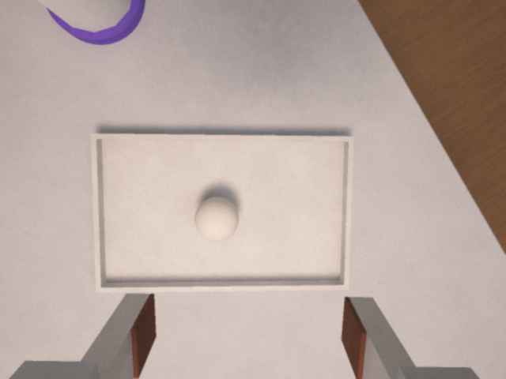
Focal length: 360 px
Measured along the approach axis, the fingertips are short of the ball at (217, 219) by 18.7 centimetres.
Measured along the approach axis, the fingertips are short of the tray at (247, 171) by 23.6 centimetres.
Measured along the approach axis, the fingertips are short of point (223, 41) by 25.5 centimetres.
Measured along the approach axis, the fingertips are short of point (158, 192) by 22.9 centimetres.
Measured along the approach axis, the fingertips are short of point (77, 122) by 23.7 centimetres.
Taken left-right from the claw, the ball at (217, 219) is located 3.1 centimetres left.
